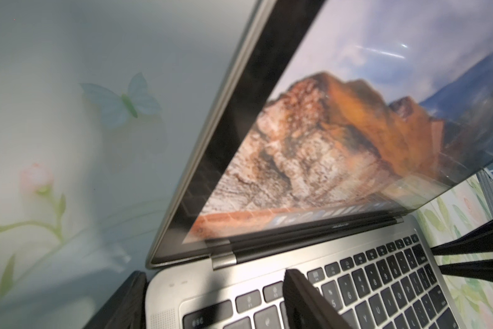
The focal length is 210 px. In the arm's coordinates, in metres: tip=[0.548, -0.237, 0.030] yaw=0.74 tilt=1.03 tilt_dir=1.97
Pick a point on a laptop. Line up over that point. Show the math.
Laptop: pixel (348, 125)
Going straight down, the gripper lands at: (202, 273)
Gap right in the picture ≈ 0.018 m
Gap up in the picture ≈ 0.042 m
Picture right, in the arm's axes = (cos(yaw), sin(yaw)) = (cos(0.74), sin(0.74)) = (0.738, 0.674)
Picture up, in the arm's axes = (-sin(yaw), cos(yaw)) = (-0.674, 0.738)
Move = gap right * picture right + gap up * picture up = 0.018 * (0.738, 0.674) + 0.042 * (-0.674, 0.738) = (-0.015, 0.043) m
New position = tip + move = (0.548, -0.237) + (-0.015, 0.043) = (0.533, -0.194) m
Distance to move = sqrt((-0.015)^2 + 0.043^2) = 0.046 m
Lined up before the move (within 0.02 m)? 0.046 >= 0.02, so no
